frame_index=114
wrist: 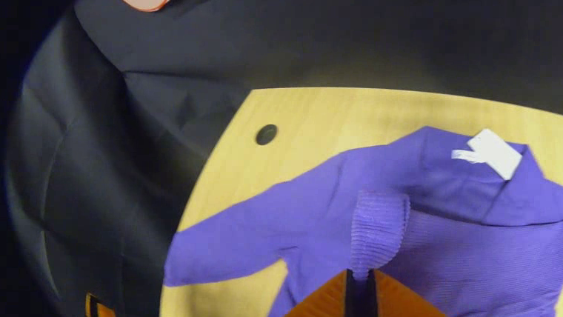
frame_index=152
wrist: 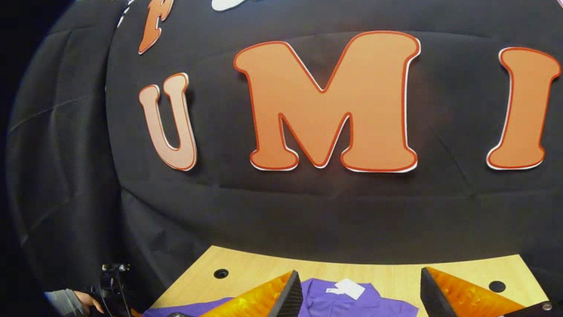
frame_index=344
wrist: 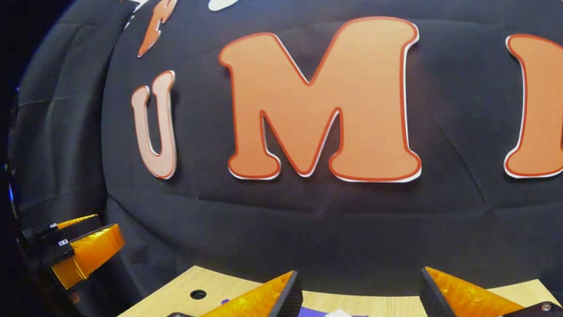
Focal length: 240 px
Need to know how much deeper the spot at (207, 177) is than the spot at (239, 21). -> 10.0 centimeters
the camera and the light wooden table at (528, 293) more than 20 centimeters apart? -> Yes
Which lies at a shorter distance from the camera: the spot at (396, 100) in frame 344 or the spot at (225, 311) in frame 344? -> The spot at (225, 311) in frame 344
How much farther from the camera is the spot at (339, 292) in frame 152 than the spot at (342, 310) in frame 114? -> 43.1 centimeters
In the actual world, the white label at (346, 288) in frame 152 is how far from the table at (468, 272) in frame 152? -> 37.0 centimeters
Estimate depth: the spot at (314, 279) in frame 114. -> 28.3 centimeters
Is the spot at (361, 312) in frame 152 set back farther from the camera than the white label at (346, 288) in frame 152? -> No
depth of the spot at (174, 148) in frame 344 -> 55.6 centimeters
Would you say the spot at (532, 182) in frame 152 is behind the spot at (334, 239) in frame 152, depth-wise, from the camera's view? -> No
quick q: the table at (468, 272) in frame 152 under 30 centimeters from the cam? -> No
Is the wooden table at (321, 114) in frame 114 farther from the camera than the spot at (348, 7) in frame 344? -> Yes
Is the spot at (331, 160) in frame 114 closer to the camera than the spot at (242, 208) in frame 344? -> Yes
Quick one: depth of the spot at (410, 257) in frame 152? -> 53.4 centimeters
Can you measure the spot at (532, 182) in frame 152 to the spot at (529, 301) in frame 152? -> 37.6 centimeters
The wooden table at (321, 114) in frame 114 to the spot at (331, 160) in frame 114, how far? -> 12.1 centimeters
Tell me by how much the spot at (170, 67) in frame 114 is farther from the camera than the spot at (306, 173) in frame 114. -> 12.0 centimeters
